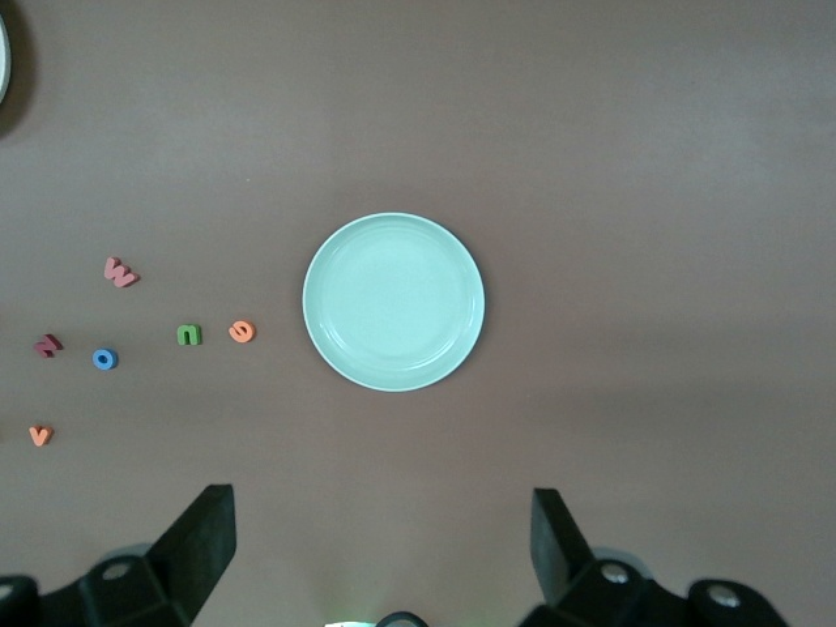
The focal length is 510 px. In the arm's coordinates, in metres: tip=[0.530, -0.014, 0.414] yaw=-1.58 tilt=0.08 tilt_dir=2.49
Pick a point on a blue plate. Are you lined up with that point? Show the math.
Blue plate: at (393, 297)
Going straight down, the gripper lands at: (426, 301)
Offset right in the picture ≈ -0.037 m
Offset up in the picture ≈ 0.005 m
Picture right, in the arm's axes = (cos(yaw), sin(yaw)) = (cos(-1.58), sin(-1.58)) = (-0.009, -1.000)
Picture up, in the arm's axes = (-sin(yaw), cos(yaw)) = (1.000, -0.009)
Move = offset right × picture right + offset up × picture up = -0.037 × (-0.009, -1.000) + 0.005 × (1.000, -0.009) = (0.005, 0.037) m
Goal = tip + move = (0.530, -0.014) + (0.005, 0.037) = (0.535, 0.023) m
Distance to move = √(0.005² + 0.037²) = 0.037 m
Lined up (within 0.02 m)? 0.037 ≥ 0.02, so no
